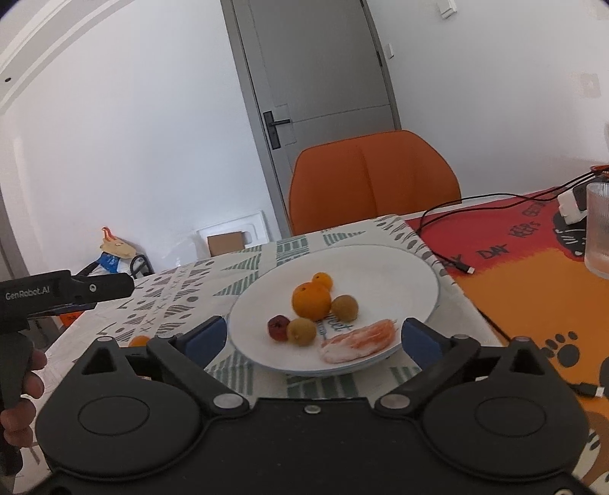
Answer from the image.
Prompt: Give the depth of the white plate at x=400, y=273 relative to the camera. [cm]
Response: roughly 29.1 cm

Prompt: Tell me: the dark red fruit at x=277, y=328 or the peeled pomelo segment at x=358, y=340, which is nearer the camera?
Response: the peeled pomelo segment

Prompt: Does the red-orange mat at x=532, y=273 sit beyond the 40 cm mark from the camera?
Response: no

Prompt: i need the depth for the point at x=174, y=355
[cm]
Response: roughly 7.4 cm

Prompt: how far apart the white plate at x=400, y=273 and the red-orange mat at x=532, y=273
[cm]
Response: roughly 17.1 cm

